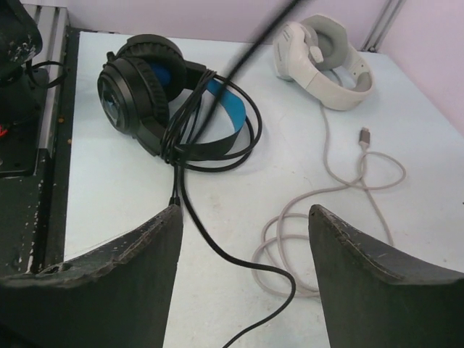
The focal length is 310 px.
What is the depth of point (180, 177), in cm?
40.0
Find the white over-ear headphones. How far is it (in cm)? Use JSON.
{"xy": [312, 47], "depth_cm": 53.1}
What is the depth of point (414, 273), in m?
0.068
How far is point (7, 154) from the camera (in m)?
0.357
